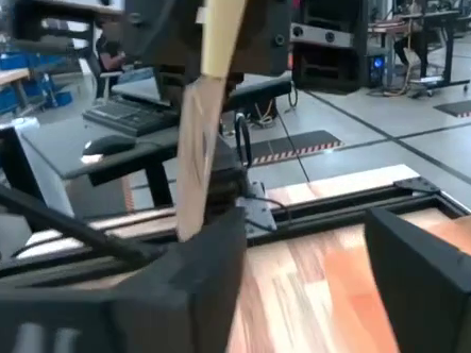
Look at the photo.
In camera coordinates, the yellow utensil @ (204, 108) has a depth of 152 mm.
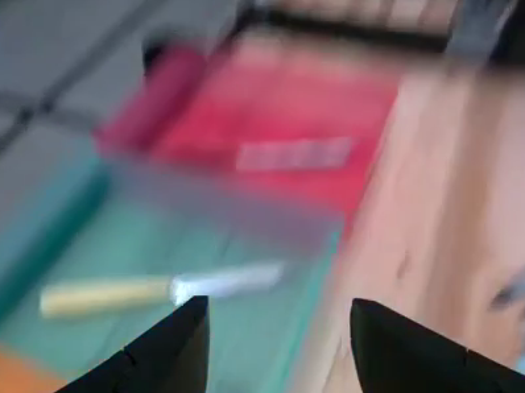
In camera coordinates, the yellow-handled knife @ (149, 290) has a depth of 362 mm.
